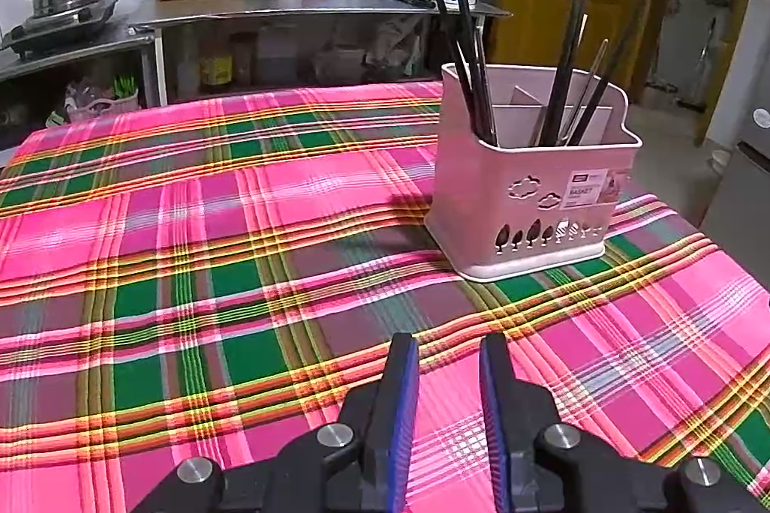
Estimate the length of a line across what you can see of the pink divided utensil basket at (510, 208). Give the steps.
Physical size ~ 15.3 cm
Edges: (435, 165), (621, 186)
Size in the image = sqrt((621 - 435)**2 + (186 - 165)**2) = 187 px
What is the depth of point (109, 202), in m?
0.352
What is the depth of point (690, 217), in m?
1.993
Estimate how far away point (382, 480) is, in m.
0.070
